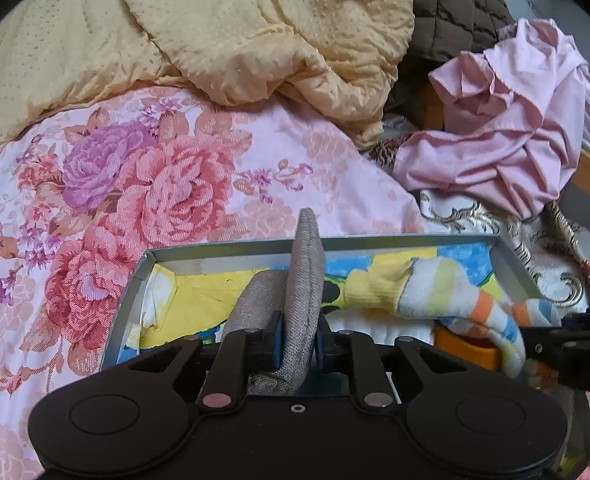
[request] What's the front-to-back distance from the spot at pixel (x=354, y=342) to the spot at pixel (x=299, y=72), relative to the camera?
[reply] The spot at pixel (x=299, y=72) is 8.6 inches farther back.
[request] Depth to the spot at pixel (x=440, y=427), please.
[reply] Depth: 1.8 inches.
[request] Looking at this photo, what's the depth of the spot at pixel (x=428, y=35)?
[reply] Depth: 13.0 inches.
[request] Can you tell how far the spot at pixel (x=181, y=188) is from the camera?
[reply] Around 11.3 inches.
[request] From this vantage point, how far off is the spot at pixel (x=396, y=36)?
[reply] Roughly 12.9 inches.
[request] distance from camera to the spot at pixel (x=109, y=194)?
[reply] Roughly 10.0 inches from the viewpoint.
